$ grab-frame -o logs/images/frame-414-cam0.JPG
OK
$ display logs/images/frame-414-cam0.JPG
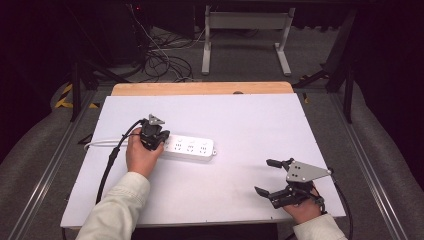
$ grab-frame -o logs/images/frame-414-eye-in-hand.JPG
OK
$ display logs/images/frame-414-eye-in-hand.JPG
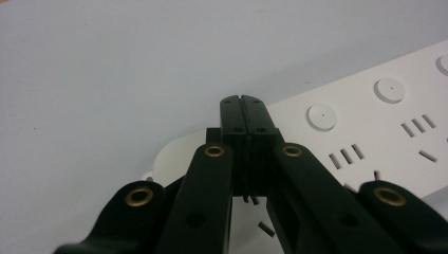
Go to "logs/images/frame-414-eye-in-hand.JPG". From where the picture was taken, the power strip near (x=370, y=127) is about 11.6 cm away.
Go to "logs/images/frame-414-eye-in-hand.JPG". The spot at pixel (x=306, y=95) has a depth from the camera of 12.6 cm.
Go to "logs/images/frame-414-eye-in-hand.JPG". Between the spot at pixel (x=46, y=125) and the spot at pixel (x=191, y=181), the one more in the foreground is the spot at pixel (x=191, y=181).
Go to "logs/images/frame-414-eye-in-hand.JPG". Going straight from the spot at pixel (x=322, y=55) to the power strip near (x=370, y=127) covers 8.3 cm.
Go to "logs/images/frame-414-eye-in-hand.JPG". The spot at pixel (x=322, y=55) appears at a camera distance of 17.7 cm.
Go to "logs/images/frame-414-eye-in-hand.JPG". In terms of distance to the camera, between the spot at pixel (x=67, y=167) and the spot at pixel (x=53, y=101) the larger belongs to the spot at pixel (x=53, y=101).
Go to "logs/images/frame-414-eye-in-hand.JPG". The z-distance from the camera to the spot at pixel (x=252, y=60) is 17.7 cm.
